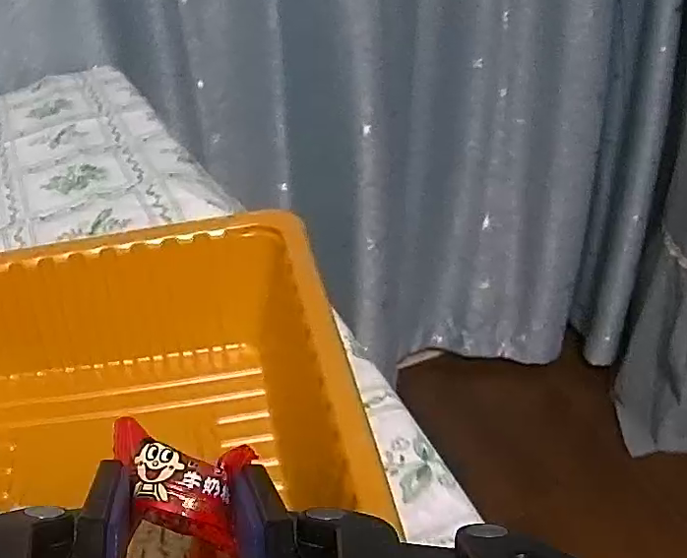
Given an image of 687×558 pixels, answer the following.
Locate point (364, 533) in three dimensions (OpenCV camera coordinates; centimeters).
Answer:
(0.4, 3.3, 9.2)

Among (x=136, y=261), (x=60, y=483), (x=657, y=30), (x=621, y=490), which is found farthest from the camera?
(x=621, y=490)

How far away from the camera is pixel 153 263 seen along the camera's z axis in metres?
0.365

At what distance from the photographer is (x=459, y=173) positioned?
48.98 inches

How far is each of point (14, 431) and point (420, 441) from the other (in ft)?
0.656

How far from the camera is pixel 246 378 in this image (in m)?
0.371

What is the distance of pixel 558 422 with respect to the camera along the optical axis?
137.5 centimetres

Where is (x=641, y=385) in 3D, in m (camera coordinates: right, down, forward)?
(0.569, 0.190, 1.301)

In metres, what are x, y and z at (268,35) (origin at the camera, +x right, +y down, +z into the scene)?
(-0.090, -0.319, 0.930)

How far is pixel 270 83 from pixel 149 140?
40.5 centimetres

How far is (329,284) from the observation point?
1139 mm

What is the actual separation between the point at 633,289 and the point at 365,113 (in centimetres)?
69.7

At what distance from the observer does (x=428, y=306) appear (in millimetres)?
1401

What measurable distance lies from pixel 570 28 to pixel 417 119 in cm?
29.5

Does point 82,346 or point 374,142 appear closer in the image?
point 82,346

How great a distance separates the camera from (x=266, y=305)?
1.231 ft

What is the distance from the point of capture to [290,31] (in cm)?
93.1

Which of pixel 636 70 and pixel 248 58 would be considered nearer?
pixel 248 58

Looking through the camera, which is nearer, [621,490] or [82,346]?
[82,346]

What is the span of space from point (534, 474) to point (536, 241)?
1.365 feet

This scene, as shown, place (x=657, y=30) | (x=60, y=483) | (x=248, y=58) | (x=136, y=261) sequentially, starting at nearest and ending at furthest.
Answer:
(x=60, y=483) < (x=136, y=261) < (x=248, y=58) < (x=657, y=30)

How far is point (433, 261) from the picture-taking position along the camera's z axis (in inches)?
52.62

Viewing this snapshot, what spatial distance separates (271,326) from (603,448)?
1134 millimetres
